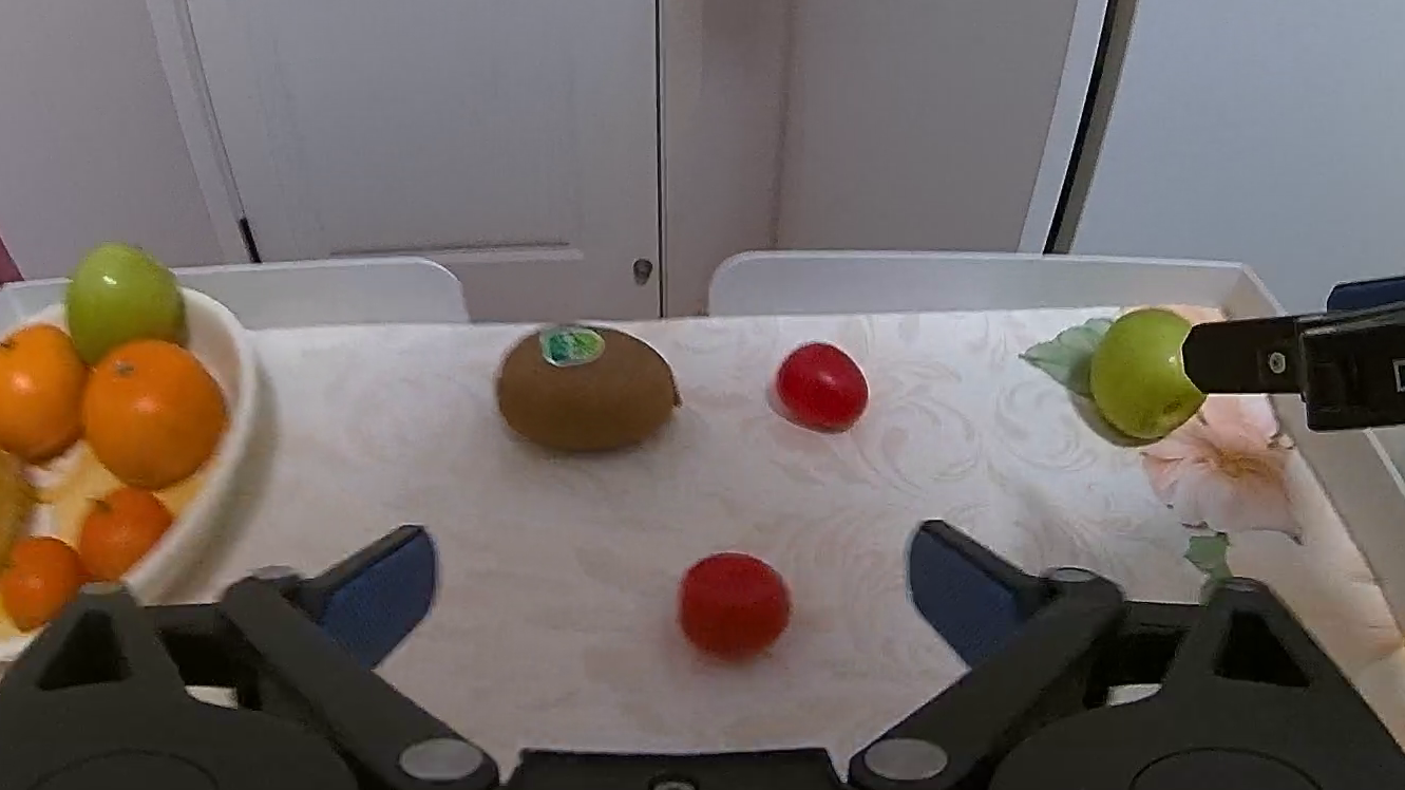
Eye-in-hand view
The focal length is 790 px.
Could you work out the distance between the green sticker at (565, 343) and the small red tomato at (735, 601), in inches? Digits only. 4.3
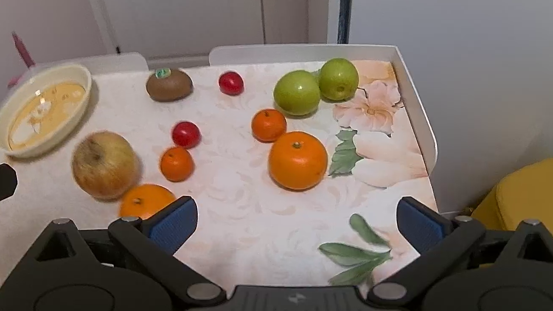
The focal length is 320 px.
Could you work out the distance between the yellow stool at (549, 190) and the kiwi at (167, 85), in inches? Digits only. 36.0
